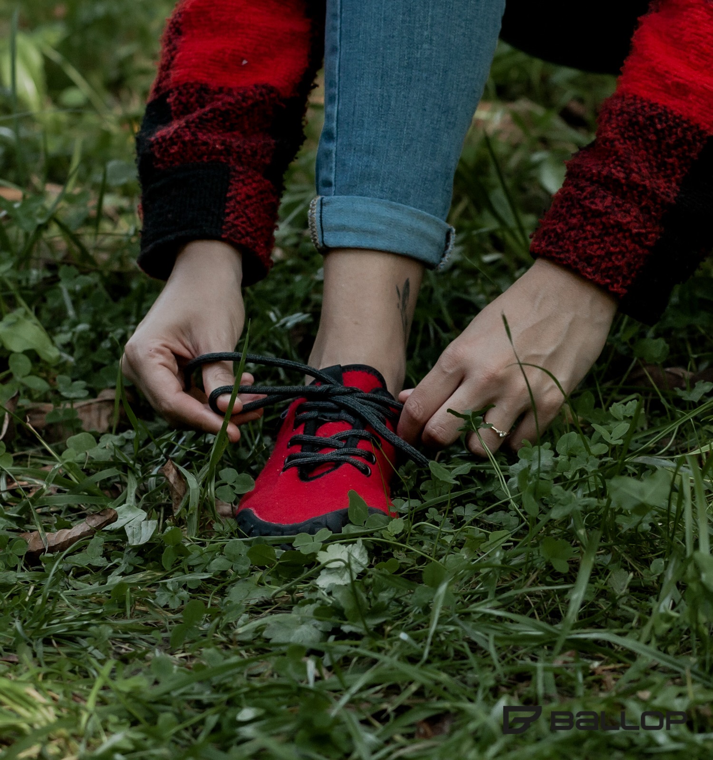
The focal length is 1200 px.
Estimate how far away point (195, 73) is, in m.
0.906
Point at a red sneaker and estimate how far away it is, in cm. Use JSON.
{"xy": [323, 449], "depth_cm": 82.1}
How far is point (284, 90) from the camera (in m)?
0.925
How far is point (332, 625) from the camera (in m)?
0.690
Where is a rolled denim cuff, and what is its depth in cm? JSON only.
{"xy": [379, 227], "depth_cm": 83.2}
